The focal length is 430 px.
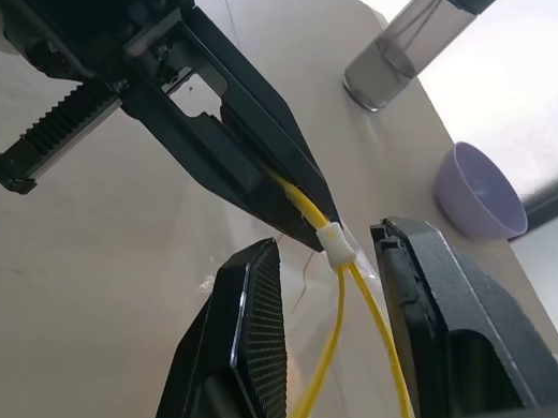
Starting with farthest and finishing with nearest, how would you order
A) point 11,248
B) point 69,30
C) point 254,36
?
point 254,36, point 11,248, point 69,30

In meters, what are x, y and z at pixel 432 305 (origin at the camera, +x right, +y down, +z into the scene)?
(0.023, 0.014, 0.062)

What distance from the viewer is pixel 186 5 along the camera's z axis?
4.76 inches

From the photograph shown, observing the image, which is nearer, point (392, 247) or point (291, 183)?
point (392, 247)

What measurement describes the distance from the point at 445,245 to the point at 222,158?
0.070 metres

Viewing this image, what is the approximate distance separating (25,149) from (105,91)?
0.033m

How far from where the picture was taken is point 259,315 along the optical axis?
7.5 cm

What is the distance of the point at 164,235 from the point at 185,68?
11.8 cm

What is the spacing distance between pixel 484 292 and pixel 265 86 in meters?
0.090

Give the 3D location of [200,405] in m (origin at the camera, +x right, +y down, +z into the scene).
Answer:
(-0.011, 0.028, 0.060)

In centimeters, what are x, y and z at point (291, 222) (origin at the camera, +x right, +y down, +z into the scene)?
(0.4, 0.4, 12.9)

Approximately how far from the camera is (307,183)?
12.8cm

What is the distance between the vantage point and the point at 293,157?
0.416ft

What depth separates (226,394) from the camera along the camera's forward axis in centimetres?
6.4

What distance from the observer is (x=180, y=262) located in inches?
8.97

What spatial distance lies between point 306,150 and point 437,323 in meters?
0.078

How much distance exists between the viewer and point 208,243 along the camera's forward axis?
0.812 ft

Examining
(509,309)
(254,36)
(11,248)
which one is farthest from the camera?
(254,36)

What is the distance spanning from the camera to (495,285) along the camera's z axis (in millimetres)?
64

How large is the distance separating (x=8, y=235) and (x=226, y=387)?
154 millimetres

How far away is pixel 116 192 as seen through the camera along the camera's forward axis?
22.1 centimetres

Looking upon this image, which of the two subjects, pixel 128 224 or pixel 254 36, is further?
pixel 254 36

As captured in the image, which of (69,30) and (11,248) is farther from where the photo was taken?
(11,248)
